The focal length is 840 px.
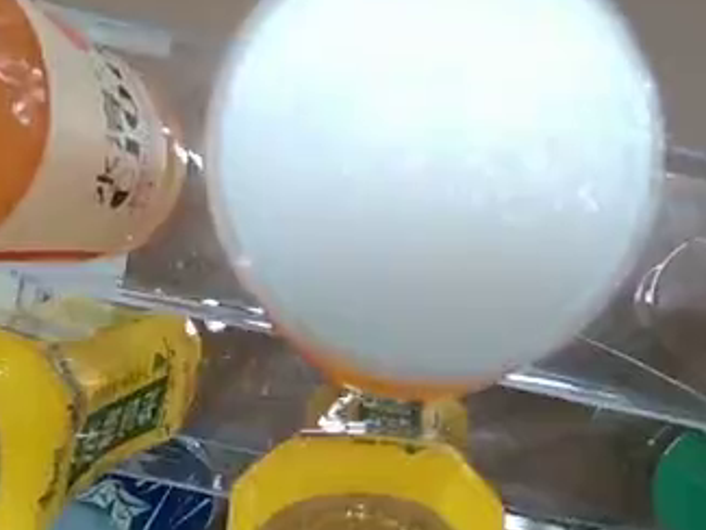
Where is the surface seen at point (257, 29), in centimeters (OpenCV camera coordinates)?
(-0.8, -1.9, 7.0)

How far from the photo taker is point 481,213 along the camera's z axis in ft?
0.218

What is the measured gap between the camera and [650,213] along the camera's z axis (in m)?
0.069

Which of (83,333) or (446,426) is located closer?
(446,426)

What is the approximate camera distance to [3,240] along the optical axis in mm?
175

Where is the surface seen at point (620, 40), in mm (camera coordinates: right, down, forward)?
(22, -18, 69)

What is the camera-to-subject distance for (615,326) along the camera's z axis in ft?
0.842

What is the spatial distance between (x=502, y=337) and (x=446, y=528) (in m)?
0.102

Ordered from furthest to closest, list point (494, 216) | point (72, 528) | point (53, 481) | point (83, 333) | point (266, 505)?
1. point (72, 528)
2. point (83, 333)
3. point (53, 481)
4. point (266, 505)
5. point (494, 216)

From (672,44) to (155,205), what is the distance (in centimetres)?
31.7

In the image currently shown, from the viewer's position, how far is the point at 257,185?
0.069 metres

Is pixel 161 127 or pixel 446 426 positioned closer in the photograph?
pixel 446 426

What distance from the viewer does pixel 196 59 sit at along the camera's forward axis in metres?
0.262

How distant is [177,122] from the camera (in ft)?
0.838

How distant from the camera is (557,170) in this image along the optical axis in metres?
0.067

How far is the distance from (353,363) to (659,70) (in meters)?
0.423

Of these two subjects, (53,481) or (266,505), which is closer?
(266,505)

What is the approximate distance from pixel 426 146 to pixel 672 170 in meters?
0.205

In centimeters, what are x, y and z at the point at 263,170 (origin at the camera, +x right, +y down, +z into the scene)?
(-0.7, -0.7, 6.9)

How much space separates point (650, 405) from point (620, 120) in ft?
0.663

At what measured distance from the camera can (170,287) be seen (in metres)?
0.259

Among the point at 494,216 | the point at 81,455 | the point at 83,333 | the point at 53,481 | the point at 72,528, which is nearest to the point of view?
the point at 494,216
